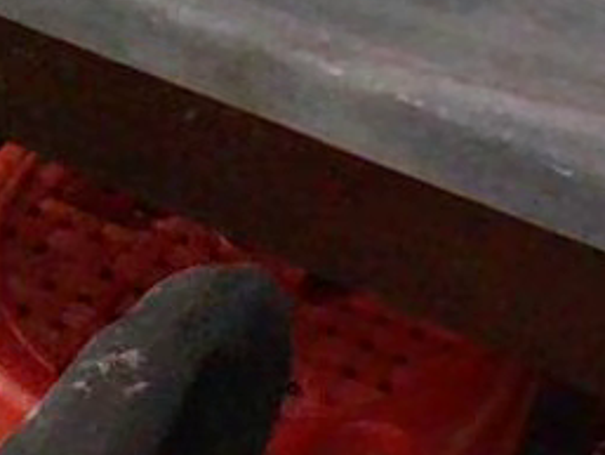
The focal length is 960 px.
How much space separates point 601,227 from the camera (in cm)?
14.7

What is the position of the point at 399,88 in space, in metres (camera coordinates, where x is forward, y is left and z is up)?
(0.155, -0.016, 0.022)

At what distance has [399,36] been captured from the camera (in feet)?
0.538

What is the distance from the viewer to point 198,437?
7.6cm

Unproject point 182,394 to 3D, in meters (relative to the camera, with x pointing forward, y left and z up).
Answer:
(0.075, 0.009, -0.013)

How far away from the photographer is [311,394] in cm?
43.7

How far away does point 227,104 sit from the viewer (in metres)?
0.170

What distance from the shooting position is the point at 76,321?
46.7 cm

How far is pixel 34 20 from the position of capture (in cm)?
17.8

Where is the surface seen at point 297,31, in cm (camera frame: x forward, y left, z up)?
(16.2, 0.0, 3.2)

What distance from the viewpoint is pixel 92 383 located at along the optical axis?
77 millimetres

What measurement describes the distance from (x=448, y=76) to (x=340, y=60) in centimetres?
1.8

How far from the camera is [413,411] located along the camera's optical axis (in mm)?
438
